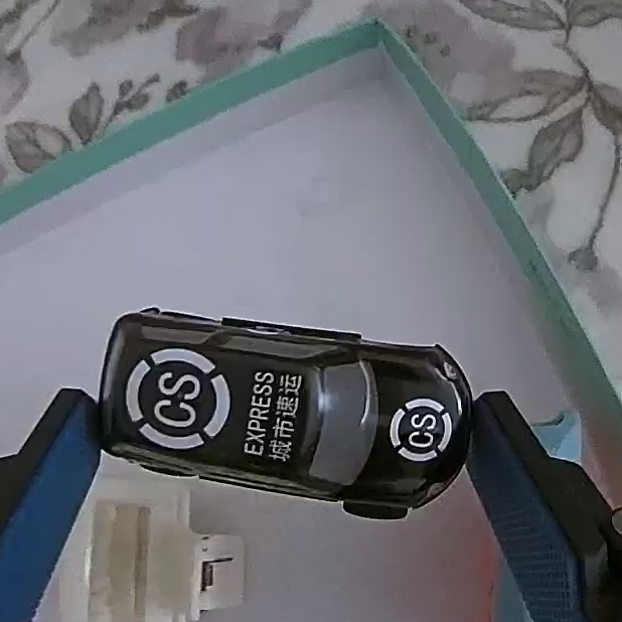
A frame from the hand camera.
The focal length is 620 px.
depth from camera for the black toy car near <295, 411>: The camera depth at the black toy car near <295, 411> is 4.0 inches.
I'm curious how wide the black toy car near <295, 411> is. In reality, the black toy car near <295, 411> is 1.2 inches wide.
